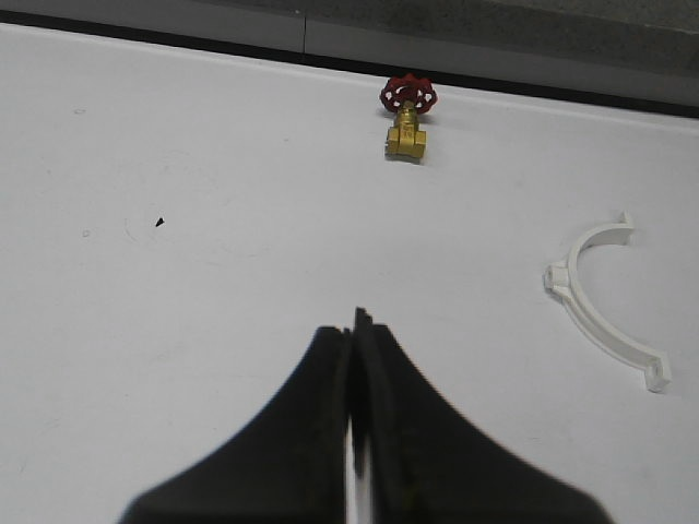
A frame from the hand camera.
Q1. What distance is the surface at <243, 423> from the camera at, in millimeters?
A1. approx. 323 mm

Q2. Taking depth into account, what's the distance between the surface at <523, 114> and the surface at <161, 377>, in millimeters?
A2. approx. 417 mm

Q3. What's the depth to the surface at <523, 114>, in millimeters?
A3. approx. 543 mm

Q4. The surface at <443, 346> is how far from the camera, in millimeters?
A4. approx. 369 mm

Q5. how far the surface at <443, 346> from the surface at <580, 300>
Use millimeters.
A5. approx. 106 mm

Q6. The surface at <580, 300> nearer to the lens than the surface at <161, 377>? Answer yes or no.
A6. no

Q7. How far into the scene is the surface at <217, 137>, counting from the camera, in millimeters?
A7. approx. 476 mm

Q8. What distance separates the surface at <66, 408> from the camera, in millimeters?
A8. approx. 317 mm

